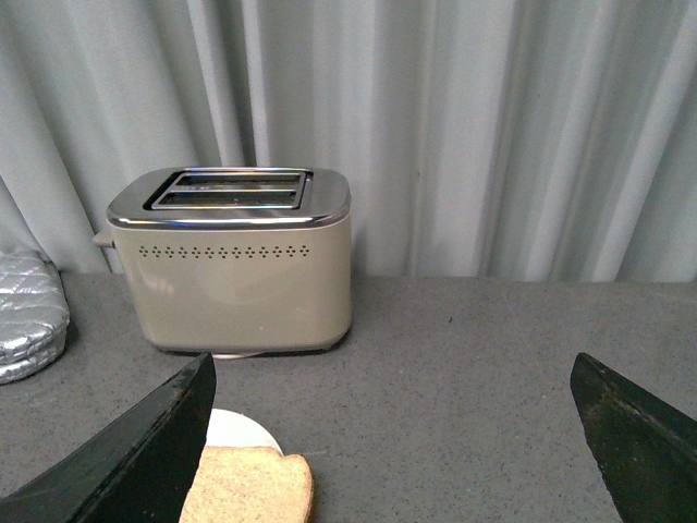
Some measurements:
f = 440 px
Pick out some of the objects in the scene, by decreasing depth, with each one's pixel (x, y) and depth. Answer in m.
- white curtain: [524, 140], 0.594 m
- silver foil package: [34, 309], 0.519 m
- beige toaster: [231, 262], 0.435 m
- white plate: [227, 428], 0.412 m
- bread slice: [230, 485], 0.351 m

